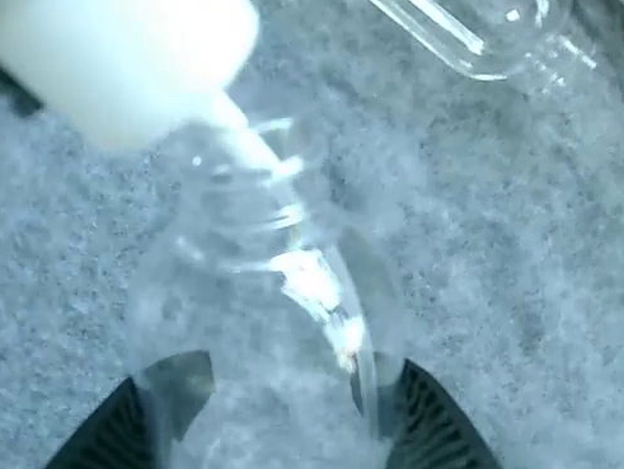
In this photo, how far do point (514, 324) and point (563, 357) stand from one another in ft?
0.064

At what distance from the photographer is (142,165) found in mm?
175

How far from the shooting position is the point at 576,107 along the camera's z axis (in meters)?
0.200

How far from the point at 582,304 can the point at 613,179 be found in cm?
4.5

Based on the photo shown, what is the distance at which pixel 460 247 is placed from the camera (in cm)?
18.7

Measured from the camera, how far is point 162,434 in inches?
4.02

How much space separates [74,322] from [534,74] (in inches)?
6.68

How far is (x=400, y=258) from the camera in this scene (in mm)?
183

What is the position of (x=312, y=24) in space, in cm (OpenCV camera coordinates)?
(0.0, -6.9, 19.1)

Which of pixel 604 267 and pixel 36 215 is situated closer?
pixel 36 215

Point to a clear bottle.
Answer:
(259, 295)

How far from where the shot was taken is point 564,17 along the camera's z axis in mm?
205

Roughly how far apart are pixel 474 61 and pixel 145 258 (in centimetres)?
12.6

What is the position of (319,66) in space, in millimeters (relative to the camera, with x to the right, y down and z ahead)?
(2, -55, 189)

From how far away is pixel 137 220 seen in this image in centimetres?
17.2

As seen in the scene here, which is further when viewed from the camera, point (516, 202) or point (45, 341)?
point (516, 202)

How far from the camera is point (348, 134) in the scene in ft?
0.613
